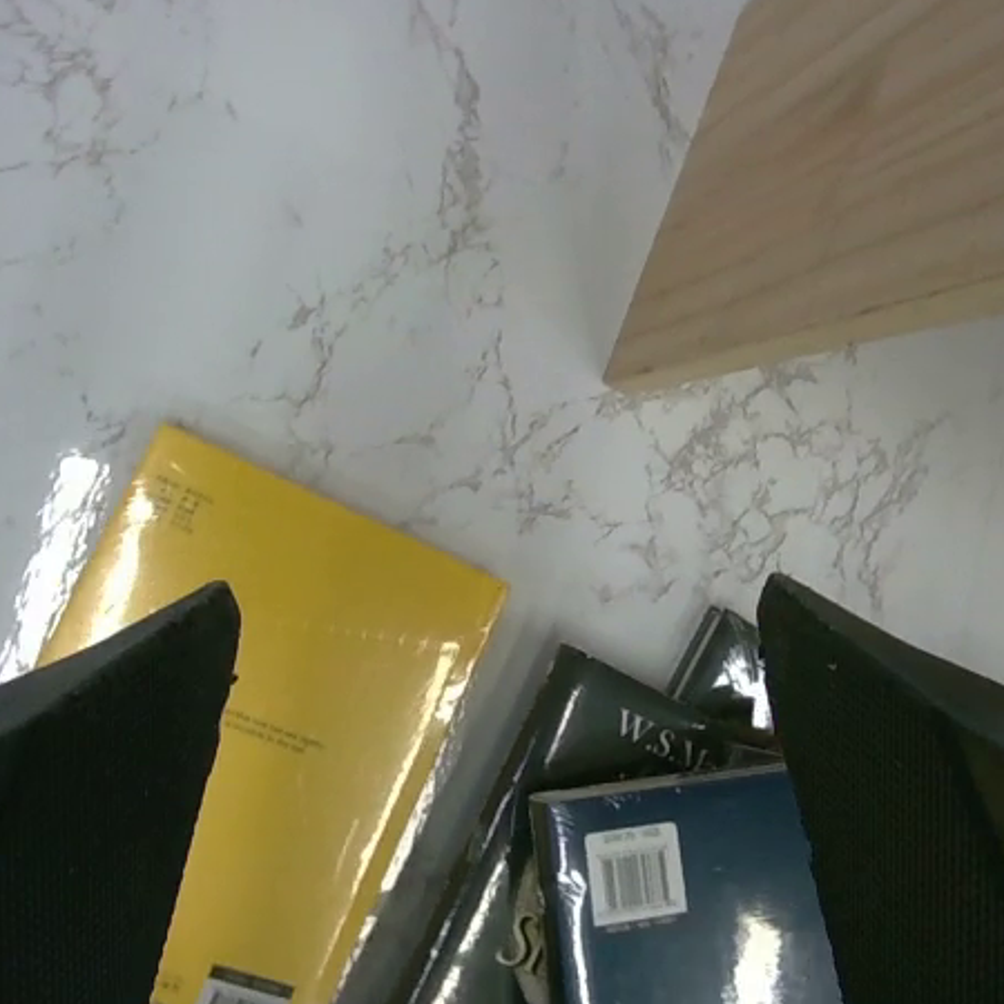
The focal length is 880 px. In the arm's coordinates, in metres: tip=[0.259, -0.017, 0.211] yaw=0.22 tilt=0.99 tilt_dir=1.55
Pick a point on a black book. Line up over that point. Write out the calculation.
Black book: at (601, 726)
Spot straight below the gripper: (323, 564)
Offset right in the image ~ 0.108 m
Offset up in the image ~ -0.065 m
Image right, in the arm's axes = (cos(yaw), sin(yaw)) = (cos(0.22), sin(0.22)) = (0.976, 0.218)
Image up, in the arm's axes = (-sin(yaw), cos(yaw)) = (-0.218, 0.976)
Move = offset right * image right + offset up * image up = 0.108 * (0.976, 0.218) + (-0.065) * (-0.218, 0.976) = (0.120, -0.040) m
Target = tip + move = (0.259, -0.017) + (0.120, -0.040) = (0.379, -0.057) m
Length of the move = sqrt(0.120**2 + (-0.040)**2) = 0.126 m
Lined up already (within 0.02 m)? 0.126 >= 0.02, so no
